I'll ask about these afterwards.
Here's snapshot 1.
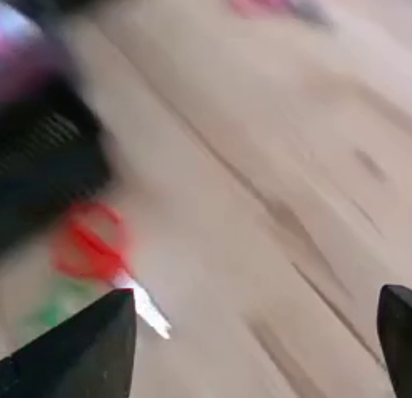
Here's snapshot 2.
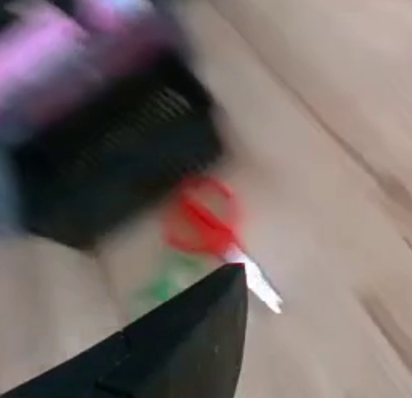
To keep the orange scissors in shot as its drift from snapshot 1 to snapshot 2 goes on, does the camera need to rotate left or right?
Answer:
Right
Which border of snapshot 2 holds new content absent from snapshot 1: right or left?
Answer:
Left
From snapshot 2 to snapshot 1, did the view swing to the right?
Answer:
Yes
